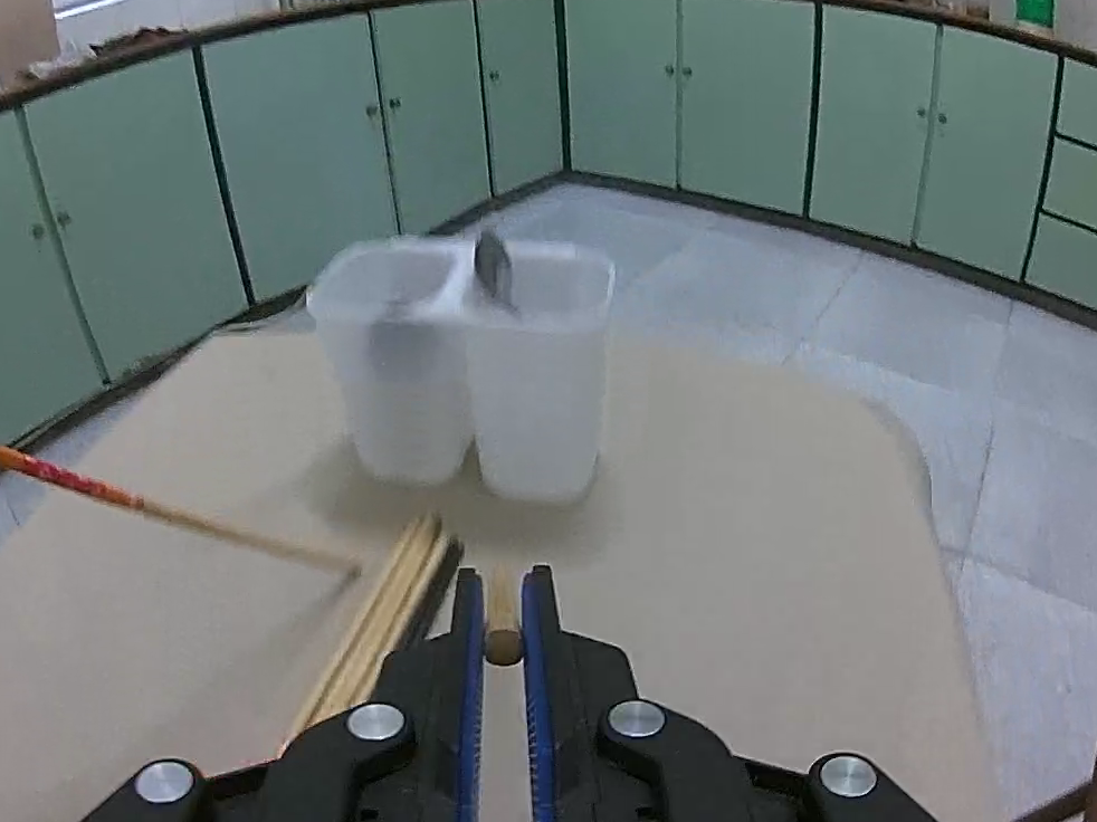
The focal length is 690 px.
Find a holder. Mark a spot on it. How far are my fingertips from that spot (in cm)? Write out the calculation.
Where the fingertips would meet: pixel (508, 599), depth: about 12.9 cm
Holder: pixel (468, 378), depth: about 33.5 cm
Ahead = object depth - fingertip depth = 33.5 - 12.9 = 20.6 cm
Right of the fingertips: about -1.8 cm
Down from the fingertips: about -5.3 cm
Total distance = sqrt(ahead^2 + right^2 + down^2) = sqrt(20.6^2 + (-1.8)^2 + (-5.3)^2) = 21.3 cm
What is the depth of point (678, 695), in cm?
26.9
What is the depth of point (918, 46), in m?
1.45
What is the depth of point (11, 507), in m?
1.17
